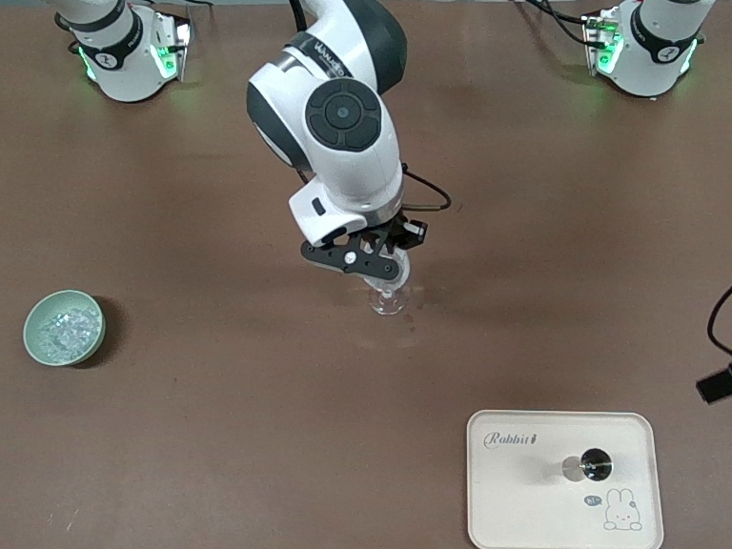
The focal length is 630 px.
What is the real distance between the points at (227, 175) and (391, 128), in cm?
73.1
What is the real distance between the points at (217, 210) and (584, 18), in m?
0.857
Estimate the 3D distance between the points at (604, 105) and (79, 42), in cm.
101.8
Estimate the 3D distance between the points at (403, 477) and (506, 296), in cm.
36.3
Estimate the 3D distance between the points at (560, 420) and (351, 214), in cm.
57.9
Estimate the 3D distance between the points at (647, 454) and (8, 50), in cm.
150.3
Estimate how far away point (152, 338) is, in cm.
112.0
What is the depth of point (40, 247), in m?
1.187
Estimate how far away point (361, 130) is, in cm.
55.2
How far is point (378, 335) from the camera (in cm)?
111.2
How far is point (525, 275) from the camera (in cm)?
114.6
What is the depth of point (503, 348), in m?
1.102
